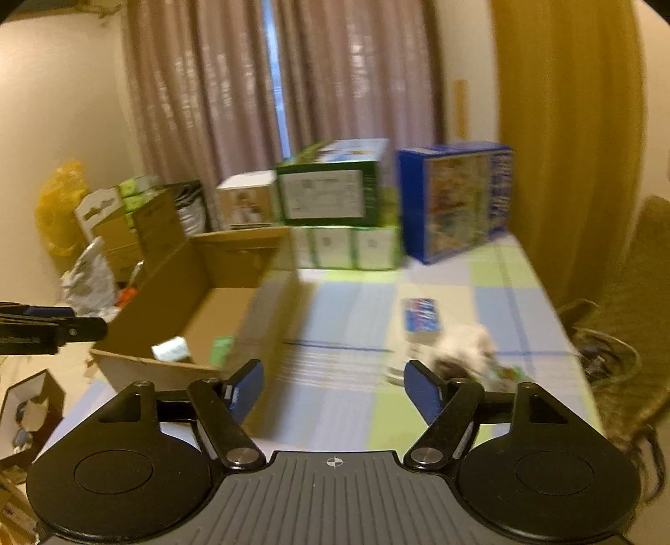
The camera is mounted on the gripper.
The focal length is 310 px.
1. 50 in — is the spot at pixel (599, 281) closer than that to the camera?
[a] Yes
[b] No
a
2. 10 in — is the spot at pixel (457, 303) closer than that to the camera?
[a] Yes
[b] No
b
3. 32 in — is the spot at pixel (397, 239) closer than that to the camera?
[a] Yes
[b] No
a
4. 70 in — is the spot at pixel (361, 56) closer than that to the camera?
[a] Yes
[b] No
a
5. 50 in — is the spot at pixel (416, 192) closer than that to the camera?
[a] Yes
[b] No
a
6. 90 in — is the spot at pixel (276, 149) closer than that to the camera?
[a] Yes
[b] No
a
